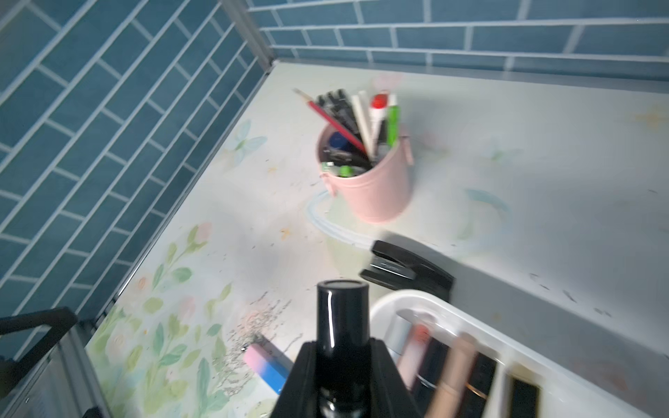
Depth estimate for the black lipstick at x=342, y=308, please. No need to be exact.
~0.08 metres

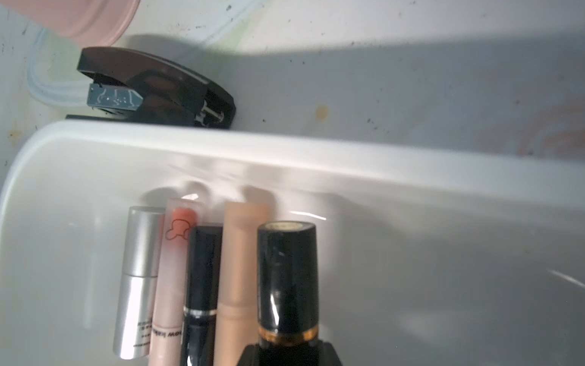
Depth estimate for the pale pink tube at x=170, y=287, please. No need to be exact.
~0.12 metres

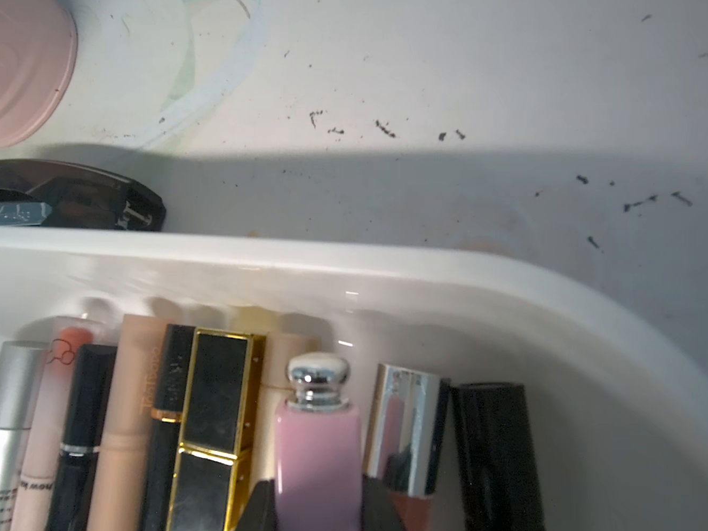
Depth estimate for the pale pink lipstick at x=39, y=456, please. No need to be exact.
~0.13 metres

